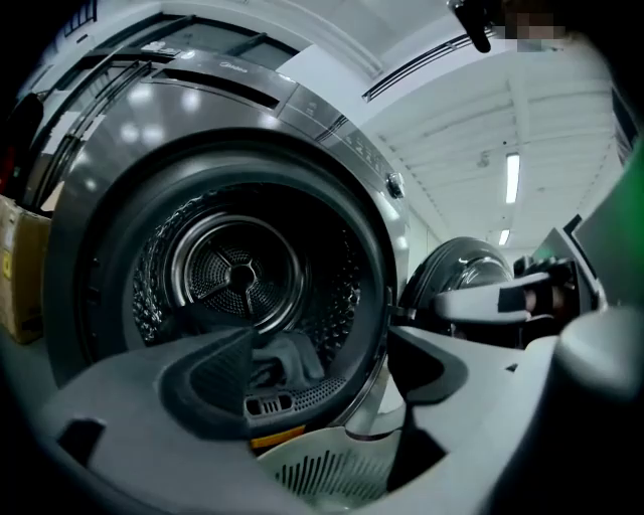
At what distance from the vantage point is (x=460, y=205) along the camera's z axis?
257.6 cm

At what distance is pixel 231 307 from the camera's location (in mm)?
520

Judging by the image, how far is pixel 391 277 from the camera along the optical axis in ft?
0.984

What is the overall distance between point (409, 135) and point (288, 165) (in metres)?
2.469

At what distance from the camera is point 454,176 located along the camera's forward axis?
1.955 meters

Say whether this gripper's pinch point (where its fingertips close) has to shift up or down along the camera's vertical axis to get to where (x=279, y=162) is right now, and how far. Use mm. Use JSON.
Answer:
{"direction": "up", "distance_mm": 166}

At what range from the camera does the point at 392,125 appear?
1.549m

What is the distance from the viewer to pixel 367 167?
0.797 ft

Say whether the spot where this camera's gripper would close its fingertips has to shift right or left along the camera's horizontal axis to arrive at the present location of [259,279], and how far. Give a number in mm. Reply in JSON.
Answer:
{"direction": "left", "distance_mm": 270}

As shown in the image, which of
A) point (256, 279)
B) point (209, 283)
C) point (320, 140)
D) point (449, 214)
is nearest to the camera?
point (320, 140)

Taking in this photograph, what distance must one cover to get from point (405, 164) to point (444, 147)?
695 mm

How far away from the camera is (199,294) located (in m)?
0.454

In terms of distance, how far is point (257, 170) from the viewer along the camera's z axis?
5.86 inches

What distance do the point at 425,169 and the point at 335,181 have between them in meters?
2.890

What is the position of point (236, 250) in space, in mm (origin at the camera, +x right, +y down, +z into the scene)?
(-333, -21, 542)

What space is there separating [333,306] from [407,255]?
31.6cm

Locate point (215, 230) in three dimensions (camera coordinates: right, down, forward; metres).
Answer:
(-0.398, -0.095, 0.491)

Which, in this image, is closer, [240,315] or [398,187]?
[398,187]

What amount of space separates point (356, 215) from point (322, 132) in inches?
5.49

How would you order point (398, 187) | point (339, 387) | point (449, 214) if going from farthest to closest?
point (449, 214)
point (398, 187)
point (339, 387)

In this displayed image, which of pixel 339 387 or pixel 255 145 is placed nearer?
pixel 255 145

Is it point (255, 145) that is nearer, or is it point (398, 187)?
point (255, 145)

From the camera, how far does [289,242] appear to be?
64.5 centimetres

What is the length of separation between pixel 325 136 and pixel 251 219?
0.466m

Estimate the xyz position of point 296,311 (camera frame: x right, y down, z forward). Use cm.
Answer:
(-11.6, 24.0, 63.3)

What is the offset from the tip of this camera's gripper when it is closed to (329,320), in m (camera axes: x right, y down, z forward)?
(0.016, 0.176, 0.409)

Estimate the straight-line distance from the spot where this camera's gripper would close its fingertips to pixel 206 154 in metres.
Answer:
0.201
